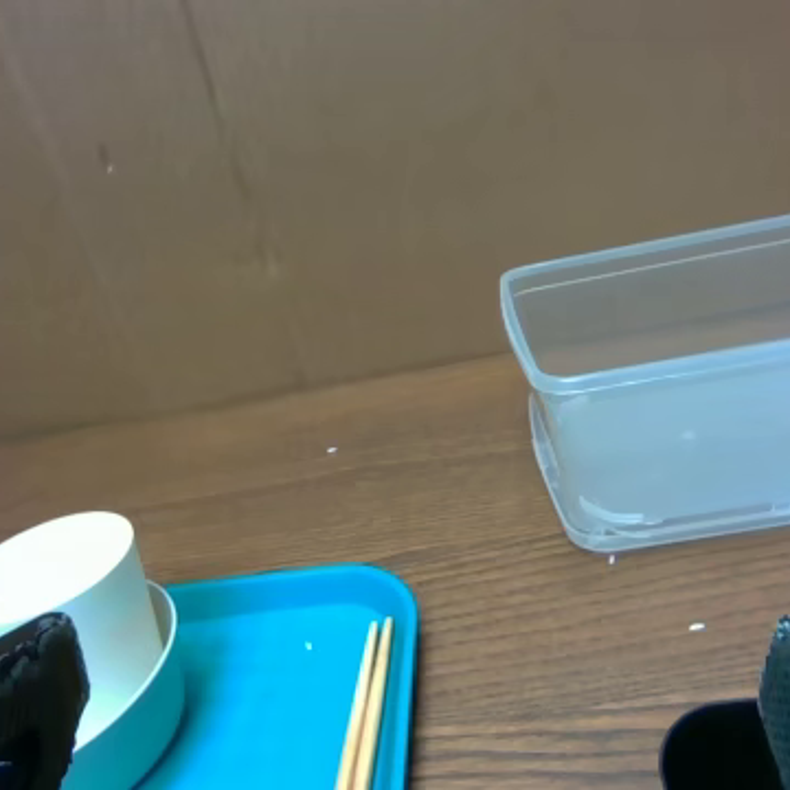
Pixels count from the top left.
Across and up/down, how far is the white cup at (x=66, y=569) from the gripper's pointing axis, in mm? The alignment correction needed for the white cup at (x=66, y=569) in the gripper frame is 156 mm to the left and 129 mm down.
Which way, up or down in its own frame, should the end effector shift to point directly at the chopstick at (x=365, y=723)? In the end effector's frame, the vertical direction toward the chopstick at (x=365, y=723) is down.
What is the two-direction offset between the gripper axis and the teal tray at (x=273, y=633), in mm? Move 77 mm to the left and 196 mm down.
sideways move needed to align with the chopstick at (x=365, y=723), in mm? 24 mm to the left, approximately.
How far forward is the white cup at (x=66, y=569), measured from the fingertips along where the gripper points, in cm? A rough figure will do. Looks like 18 cm.
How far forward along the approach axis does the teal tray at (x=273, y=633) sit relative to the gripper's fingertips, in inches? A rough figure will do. Close to 8 in.
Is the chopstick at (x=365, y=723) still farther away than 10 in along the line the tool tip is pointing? no
